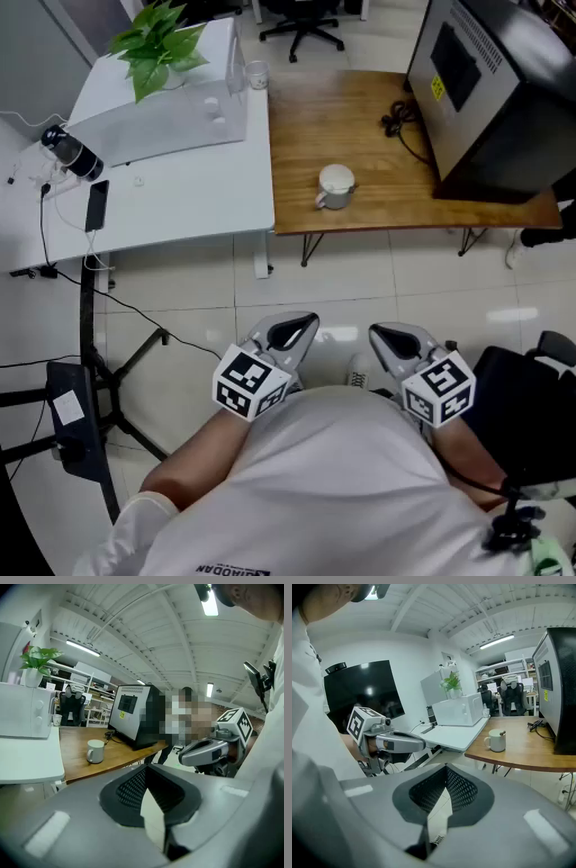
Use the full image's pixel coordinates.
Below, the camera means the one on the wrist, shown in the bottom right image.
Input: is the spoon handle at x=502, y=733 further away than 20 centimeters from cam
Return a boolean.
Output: True
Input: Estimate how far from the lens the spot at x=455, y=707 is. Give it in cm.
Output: I'd estimate 69.0 centimeters.
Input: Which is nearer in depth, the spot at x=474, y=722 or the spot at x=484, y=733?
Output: Pretty sure it's the spot at x=484, y=733.
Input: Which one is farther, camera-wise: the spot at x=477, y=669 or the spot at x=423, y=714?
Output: The spot at x=477, y=669 is farther.
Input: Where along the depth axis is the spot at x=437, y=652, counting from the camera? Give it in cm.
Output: It's 159.2 centimeters away.
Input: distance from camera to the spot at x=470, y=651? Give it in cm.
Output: Approximately 258.3 centimeters.
